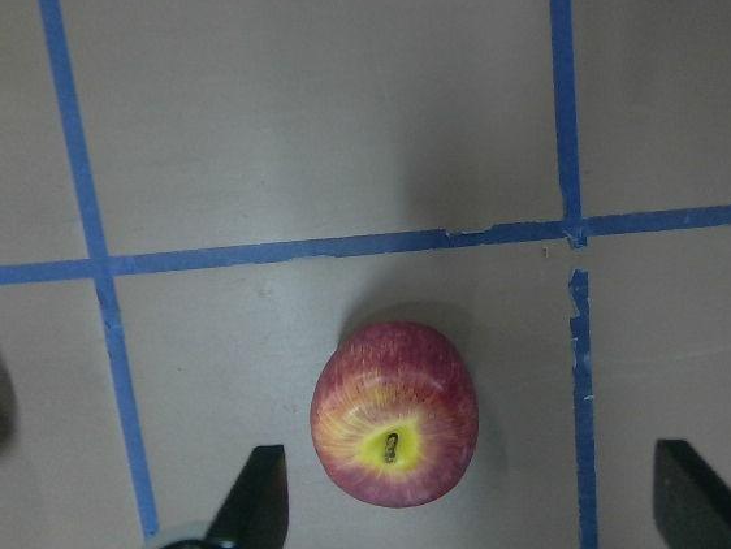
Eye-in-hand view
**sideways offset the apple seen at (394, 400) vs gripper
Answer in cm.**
2.4 cm left

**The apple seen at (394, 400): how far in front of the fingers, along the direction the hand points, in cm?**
Approx. 8.9 cm

